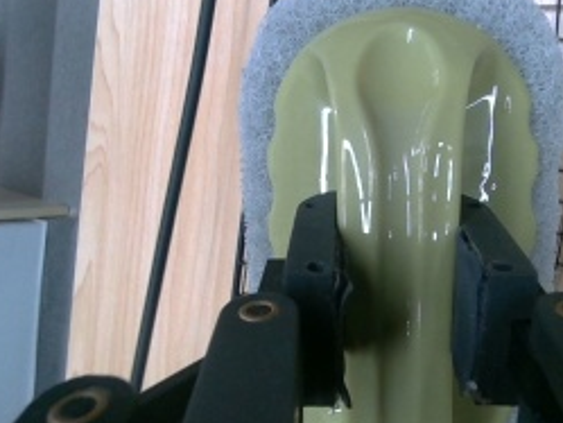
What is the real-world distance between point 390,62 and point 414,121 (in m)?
0.012

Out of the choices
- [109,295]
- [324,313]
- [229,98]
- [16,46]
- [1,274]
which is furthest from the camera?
[16,46]

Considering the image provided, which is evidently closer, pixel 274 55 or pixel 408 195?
pixel 408 195

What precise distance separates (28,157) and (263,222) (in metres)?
1.529

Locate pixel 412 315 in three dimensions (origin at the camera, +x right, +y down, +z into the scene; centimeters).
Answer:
(2.3, 1.8, 8.5)

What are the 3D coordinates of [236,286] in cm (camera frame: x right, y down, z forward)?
(-2.5, 4.3, 29.0)

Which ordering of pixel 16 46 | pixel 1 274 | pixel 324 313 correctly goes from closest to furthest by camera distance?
1. pixel 324 313
2. pixel 1 274
3. pixel 16 46

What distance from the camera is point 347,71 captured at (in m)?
0.087

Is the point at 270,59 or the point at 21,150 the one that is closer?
the point at 270,59

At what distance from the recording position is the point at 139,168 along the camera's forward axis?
331 mm

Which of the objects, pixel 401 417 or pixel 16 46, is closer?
pixel 401 417

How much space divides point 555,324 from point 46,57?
1560 millimetres

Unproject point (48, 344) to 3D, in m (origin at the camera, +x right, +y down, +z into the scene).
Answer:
(-0.594, 0.344, 1.344)

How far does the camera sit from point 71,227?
1349 mm

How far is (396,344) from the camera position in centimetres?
8.6

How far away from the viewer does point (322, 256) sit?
0.079 meters

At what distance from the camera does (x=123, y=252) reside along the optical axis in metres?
0.344

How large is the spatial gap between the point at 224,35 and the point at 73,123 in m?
1.184

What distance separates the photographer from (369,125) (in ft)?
0.277

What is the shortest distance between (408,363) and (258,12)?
0.764 ft

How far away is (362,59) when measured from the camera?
8.6cm

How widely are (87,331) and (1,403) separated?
45.53 inches

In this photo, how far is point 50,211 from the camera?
1.329 meters
